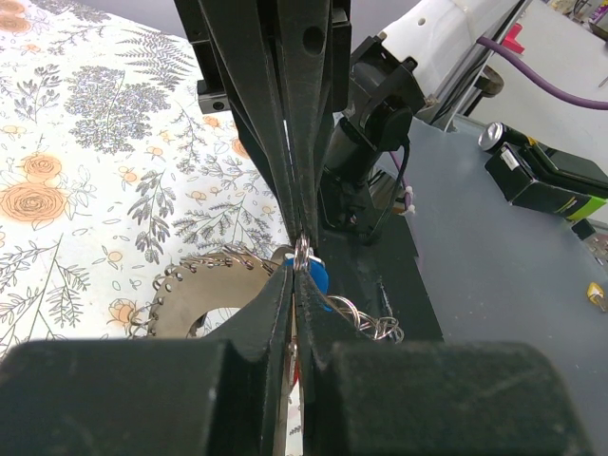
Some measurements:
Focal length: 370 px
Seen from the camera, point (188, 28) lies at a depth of 15 centimetres.
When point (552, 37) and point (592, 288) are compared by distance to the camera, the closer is point (592, 288).
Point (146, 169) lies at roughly 35 centimetres from the camera.
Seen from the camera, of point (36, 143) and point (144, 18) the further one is point (144, 18).
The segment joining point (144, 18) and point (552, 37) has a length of 261 centimetres.
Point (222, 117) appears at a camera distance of 45 centimetres.
